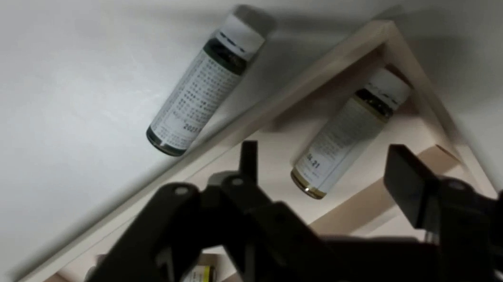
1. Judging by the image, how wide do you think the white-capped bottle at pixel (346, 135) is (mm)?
23 millimeters
